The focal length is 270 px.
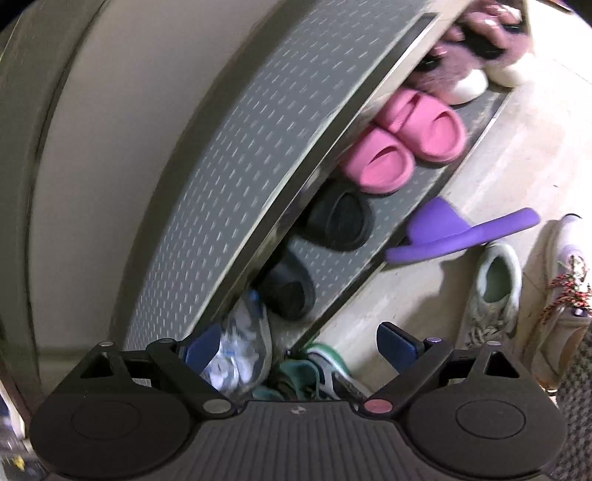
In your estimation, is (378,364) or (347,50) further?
(378,364)

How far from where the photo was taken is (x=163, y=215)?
1.504 feet

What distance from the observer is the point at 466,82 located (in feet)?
1.060

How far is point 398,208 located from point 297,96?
0.879 feet

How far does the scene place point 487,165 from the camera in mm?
399

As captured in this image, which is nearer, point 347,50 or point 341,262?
point 347,50

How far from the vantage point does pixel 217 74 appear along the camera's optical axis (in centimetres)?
37.1

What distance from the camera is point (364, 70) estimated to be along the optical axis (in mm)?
225

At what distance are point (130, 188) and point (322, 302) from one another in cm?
43.0

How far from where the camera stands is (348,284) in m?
0.502

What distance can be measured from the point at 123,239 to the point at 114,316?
0.881ft

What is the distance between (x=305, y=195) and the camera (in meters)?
0.261

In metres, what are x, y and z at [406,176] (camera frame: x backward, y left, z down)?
(-0.424, -0.181, -0.136)

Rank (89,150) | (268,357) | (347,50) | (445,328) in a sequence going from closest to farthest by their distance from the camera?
(347,50), (89,150), (445,328), (268,357)

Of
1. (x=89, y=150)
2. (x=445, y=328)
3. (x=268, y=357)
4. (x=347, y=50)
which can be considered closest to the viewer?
(x=347, y=50)

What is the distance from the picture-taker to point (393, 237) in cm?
45.9

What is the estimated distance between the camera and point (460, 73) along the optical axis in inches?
12.38

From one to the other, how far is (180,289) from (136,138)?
0.878 feet

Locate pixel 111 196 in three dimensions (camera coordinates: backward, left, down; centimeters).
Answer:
(-40.9, 34.9, -11.1)

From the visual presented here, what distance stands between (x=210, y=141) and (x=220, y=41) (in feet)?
0.593

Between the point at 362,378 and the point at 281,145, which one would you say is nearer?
the point at 281,145

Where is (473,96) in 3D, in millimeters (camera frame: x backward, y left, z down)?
(-341, -300, -277)

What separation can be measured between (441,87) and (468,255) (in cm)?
29.7
